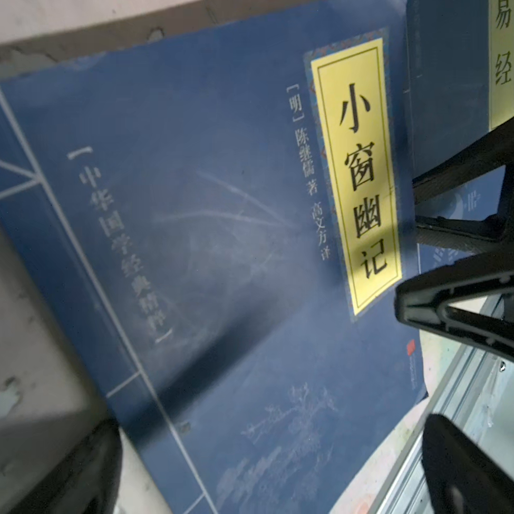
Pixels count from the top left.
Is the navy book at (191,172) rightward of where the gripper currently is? no
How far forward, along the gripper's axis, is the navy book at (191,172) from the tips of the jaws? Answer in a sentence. The approach-axis offset between the TCP and the navy book at (191,172) is 2.4 centimeters.
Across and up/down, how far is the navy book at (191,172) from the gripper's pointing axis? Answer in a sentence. The alignment correction needed for the navy book at (191,172) in the gripper frame is 1.9 centimeters left and 5.9 centimeters up.
